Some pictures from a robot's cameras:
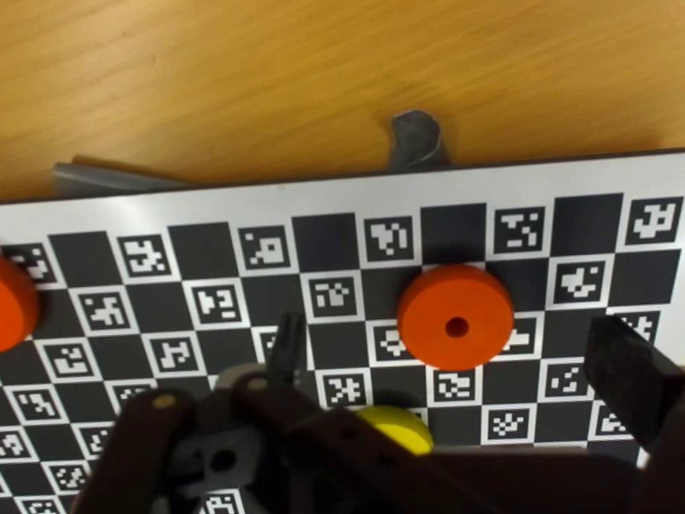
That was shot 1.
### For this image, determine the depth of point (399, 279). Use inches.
6.7 inches

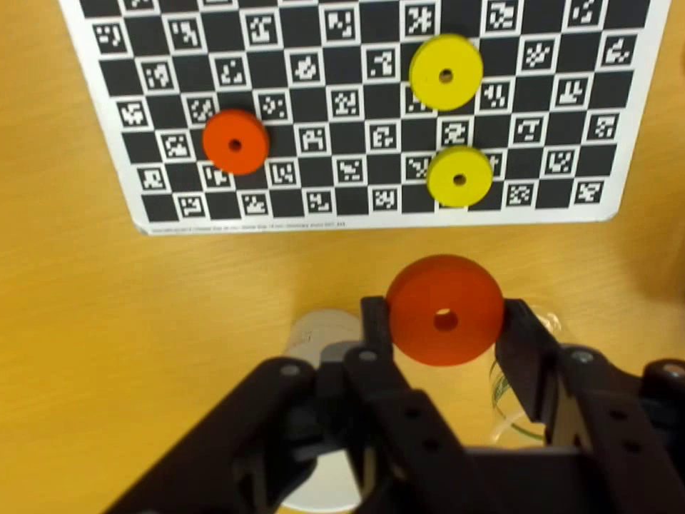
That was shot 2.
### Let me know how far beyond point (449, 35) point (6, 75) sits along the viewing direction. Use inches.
1.7 inches

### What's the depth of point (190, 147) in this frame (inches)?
12.0 inches

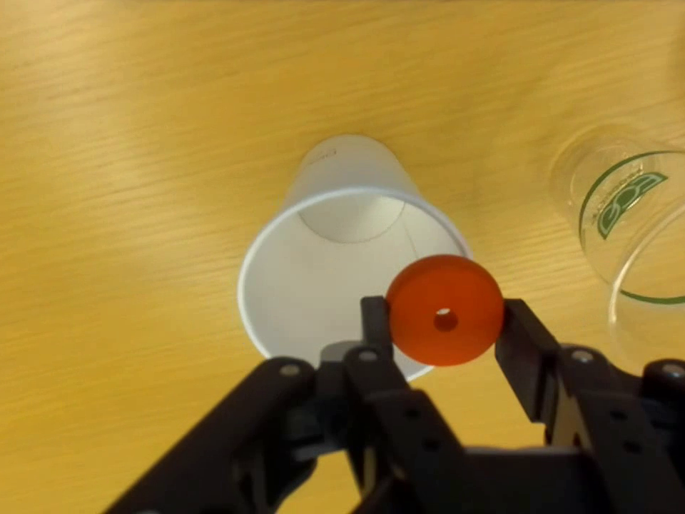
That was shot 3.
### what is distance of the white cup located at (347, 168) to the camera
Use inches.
7.6 inches

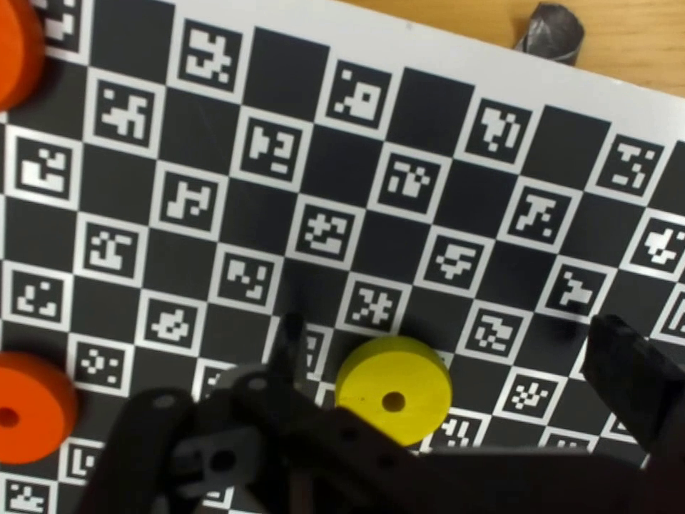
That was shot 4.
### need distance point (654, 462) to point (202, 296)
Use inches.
4.8 inches

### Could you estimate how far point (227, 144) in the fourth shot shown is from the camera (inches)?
5.7 inches

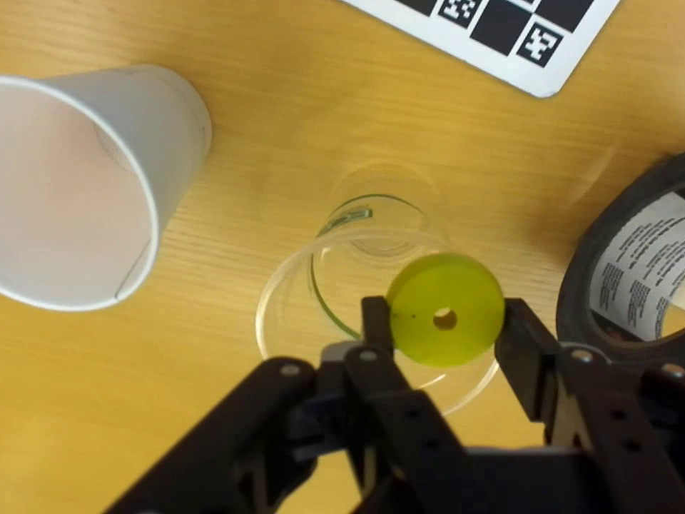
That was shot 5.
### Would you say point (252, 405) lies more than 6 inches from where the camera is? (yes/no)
No

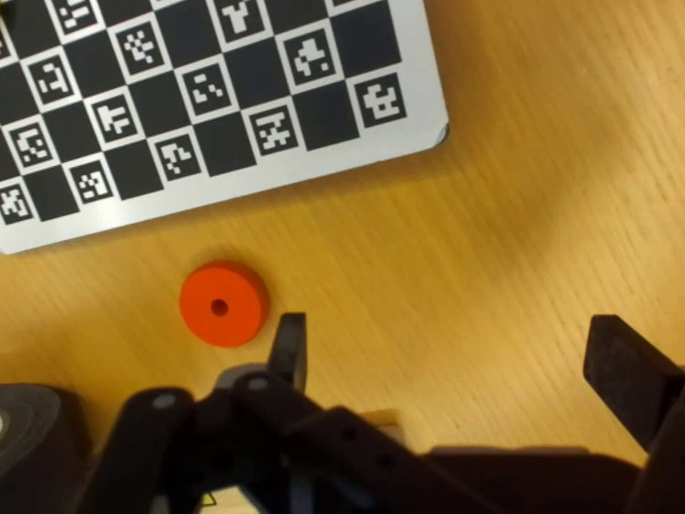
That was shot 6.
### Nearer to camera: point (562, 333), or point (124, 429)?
Point (124, 429)

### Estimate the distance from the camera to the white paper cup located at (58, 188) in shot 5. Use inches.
9.6 inches

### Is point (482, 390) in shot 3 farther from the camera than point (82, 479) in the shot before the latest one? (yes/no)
No

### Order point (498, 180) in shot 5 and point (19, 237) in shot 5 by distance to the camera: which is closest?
Point (19, 237) in shot 5

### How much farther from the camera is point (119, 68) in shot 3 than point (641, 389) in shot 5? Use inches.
5.3 inches

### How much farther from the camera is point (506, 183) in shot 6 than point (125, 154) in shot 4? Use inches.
2.1 inches

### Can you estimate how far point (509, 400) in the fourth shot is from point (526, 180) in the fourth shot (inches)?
2.9 inches

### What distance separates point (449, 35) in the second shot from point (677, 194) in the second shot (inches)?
6.8 inches

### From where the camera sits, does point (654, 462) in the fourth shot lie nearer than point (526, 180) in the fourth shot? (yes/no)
Yes

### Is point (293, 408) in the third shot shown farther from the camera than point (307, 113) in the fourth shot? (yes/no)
No

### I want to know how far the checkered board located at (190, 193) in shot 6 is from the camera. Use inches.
8.0 inches

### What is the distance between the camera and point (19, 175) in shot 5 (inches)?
8.9 inches

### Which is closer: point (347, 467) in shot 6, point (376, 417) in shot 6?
Point (347, 467) in shot 6

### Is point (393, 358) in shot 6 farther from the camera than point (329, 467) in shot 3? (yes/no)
No

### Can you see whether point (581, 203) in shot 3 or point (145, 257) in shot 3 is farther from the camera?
Point (145, 257) in shot 3

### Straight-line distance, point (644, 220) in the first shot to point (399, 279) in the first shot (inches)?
3.0 inches

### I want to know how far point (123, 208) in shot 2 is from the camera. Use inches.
13.4 inches

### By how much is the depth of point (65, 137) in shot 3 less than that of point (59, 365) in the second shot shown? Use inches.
5.6 inches

